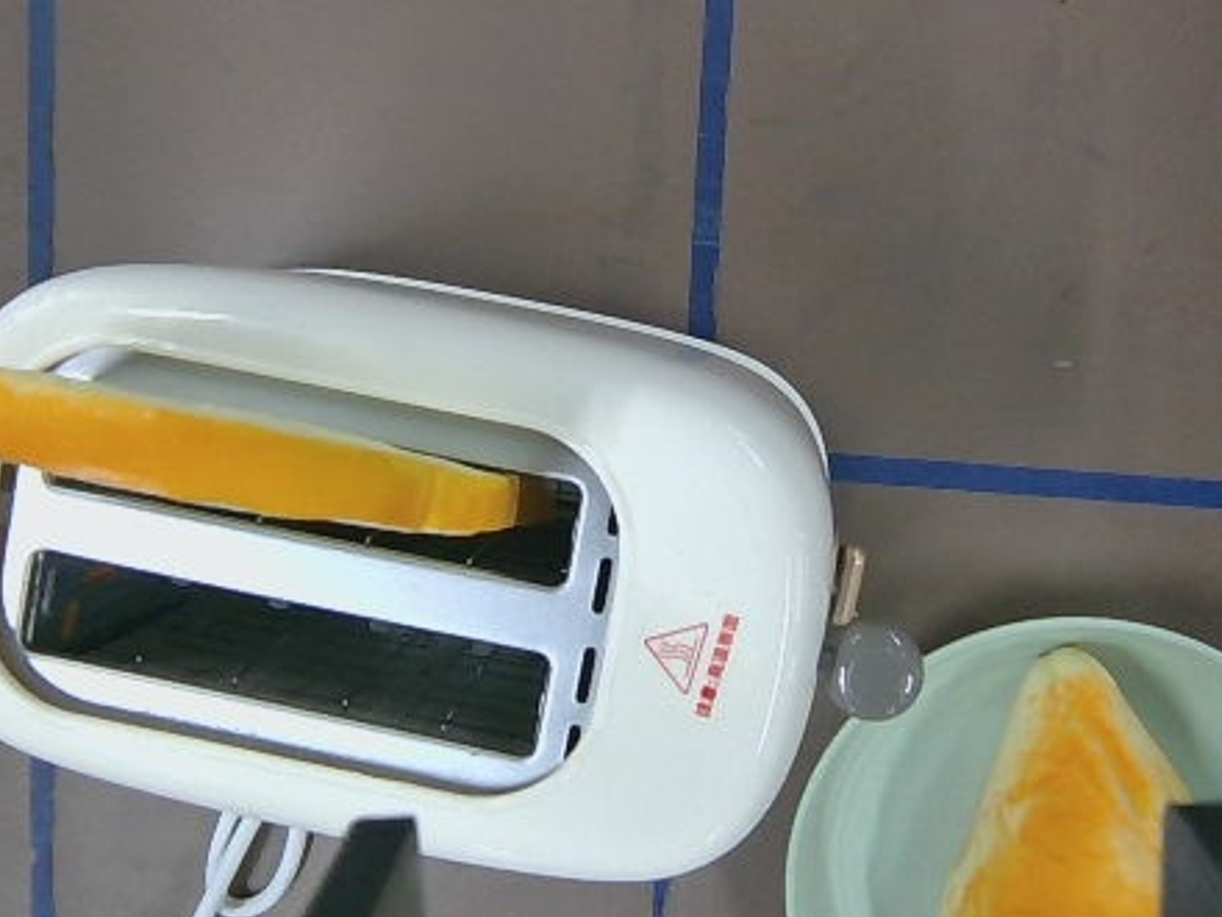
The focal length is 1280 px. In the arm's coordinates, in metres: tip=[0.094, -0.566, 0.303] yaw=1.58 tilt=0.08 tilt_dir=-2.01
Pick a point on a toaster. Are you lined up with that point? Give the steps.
Toaster: at (576, 690)
Going straight down, the gripper lands at: (788, 597)
Offset right in the image ≈ -0.051 m
Offset up in the image ≈ -0.024 m
Image right, in the arm's axes = (cos(yaw), sin(yaw)) = (cos(1.58), sin(1.58)) = (-0.009, 1.000)
Image up, in the arm's axes = (-sin(yaw), cos(yaw)) = (-1.000, -0.009)
Move = offset right × image right + offset up × image up = -0.051 × (-0.009, 1.000) + (-0.024) × (-1.000, -0.009) = (0.024, -0.051) m
Target = tip + move = (0.094, -0.566) + (0.024, -0.051) = (0.118, -0.617) m
Length of the move = √(0.024² + (-0.051)²) = 0.056 m
Lined up (within 0.02 m)? 0.056 ≥ 0.02, so no
